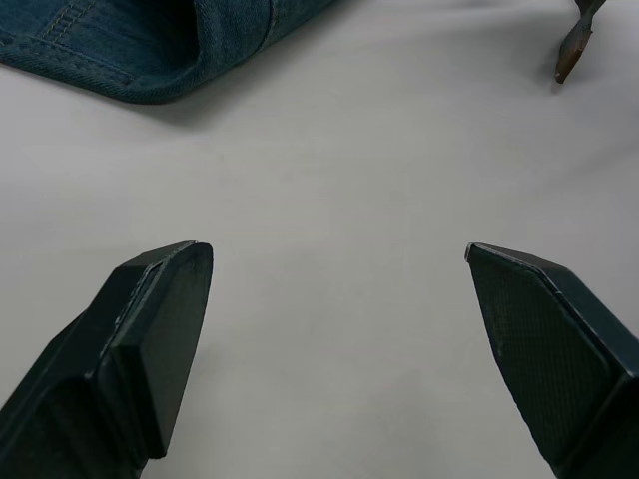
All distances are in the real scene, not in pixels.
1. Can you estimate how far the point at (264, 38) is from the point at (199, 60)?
Best guess: 1.8 inches.
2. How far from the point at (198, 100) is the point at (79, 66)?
Around 2.4 inches, point to point.
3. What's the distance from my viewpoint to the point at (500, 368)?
It's roughly 3.3 inches from the lens.
